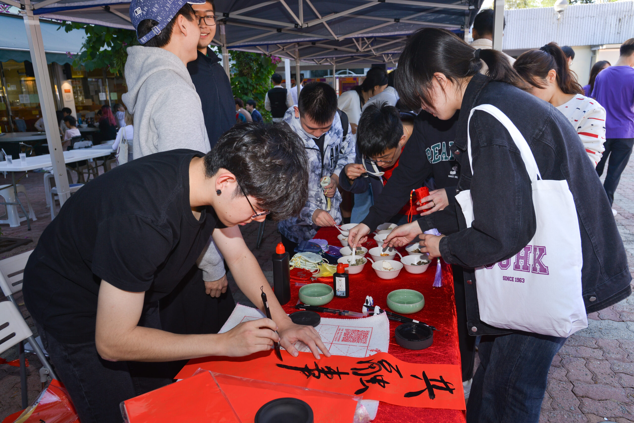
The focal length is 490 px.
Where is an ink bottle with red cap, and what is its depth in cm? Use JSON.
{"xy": [281, 274], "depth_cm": 150.1}
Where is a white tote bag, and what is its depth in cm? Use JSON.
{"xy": [539, 262], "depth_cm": 119.1}
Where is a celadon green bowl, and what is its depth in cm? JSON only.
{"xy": [406, 301], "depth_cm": 148.7}
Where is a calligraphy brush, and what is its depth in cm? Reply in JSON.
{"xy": [269, 316], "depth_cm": 133.6}
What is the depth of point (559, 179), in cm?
118.7
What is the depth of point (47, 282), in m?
1.165
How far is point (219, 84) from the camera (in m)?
1.996
